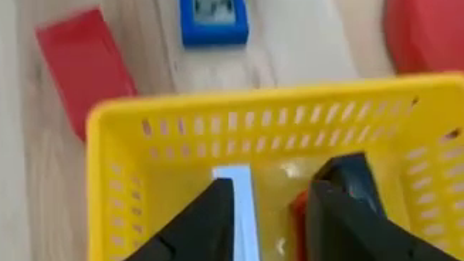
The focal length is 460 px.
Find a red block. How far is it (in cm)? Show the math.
Location: (81, 54)
Endpoints: (57, 86), (121, 60)
Size in the image = √((121 − 57)² + (86 − 60)²) = 69 px
True size ≈ 3.3 cm
Depth = focal length × true size / size in the image = 460 × 3.3 / 69 = 22.0 cm
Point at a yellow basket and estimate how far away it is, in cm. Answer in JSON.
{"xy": [409, 119], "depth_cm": 20.9}
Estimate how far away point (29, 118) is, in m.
0.231
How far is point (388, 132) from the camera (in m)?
0.218
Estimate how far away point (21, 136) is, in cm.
22.7
